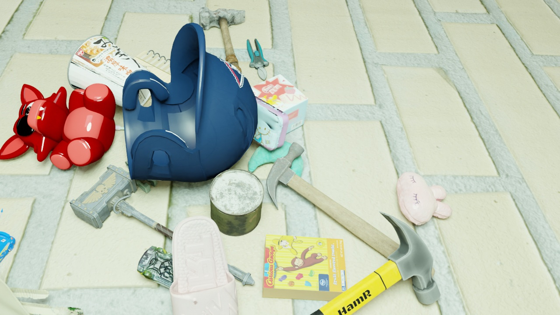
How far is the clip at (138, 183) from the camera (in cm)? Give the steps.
Opposite edges: (125, 163), (156, 184)
True span across the view ≈ 6.8 cm
Span in pixels = sqrt((156 - 125)^2 + (184 - 163)^2) = 37 px
Focal length ≈ 400 px
Distance = focal length * true span / span in pixels = 400 * 6.8 / 37 = 73.5 cm
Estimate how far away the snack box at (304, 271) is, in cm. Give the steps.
Opposite edges: (263, 267), (345, 267)
True span across the view ≈ 13.0 cm
Span in pixels = 345 - 263 = 82 px
Distance = focal length * true span / span in pixels = 400 * 13.0 / 82 = 63.4 cm
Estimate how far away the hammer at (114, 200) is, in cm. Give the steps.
Opposite edges: (110, 165), (253, 285)
True span across the view ≈ 30.5 cm
Span in pixels = sqrt((253 - 110)^2 + (285 - 165)^2) = 187 px
Distance = focal length * true span / span in pixels = 400 * 30.5 / 187 = 65.2 cm
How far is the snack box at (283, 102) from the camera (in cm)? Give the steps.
Opposite edges: (264, 80), (303, 124)
True span across the view ≈ 12.2 cm
Span in pixels = sqrt((303 - 264)^2 + (124 - 80)^2) = 59 px
Distance = focal length * true span / span in pixels = 400 * 12.2 / 59 = 82.7 cm
